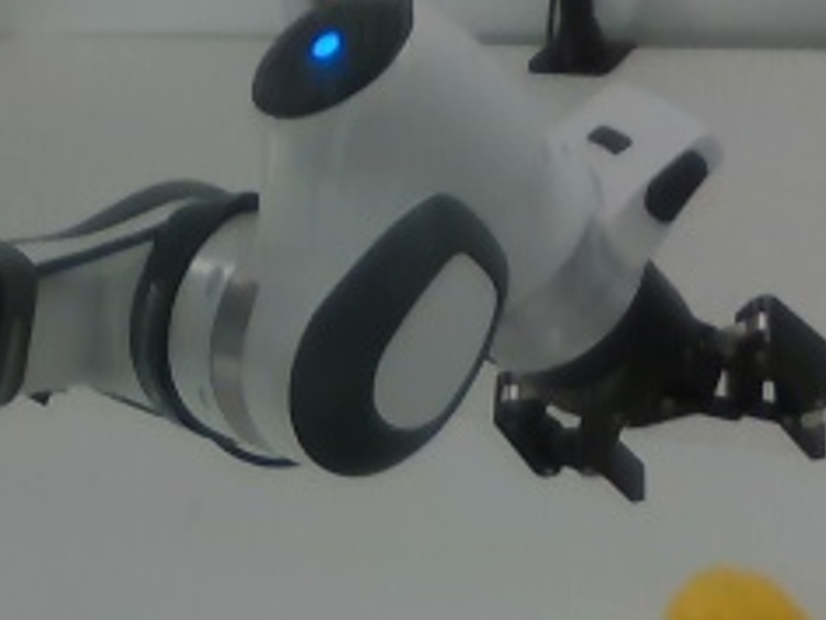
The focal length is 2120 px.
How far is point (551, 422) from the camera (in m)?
1.032
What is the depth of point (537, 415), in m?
1.002
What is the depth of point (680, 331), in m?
0.926
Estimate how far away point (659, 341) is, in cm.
91.5
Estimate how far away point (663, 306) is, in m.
0.917
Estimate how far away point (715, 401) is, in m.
0.955
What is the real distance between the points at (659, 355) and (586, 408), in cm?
4.0
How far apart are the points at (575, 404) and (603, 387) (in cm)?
1.9
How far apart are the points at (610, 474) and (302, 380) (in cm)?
29.3
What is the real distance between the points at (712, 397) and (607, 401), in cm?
6.0
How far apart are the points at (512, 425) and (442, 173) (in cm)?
22.2
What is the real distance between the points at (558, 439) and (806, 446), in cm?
11.6
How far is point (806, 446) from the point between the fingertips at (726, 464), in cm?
5.0
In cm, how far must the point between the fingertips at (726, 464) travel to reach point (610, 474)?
5.6
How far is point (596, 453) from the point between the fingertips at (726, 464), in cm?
7.2
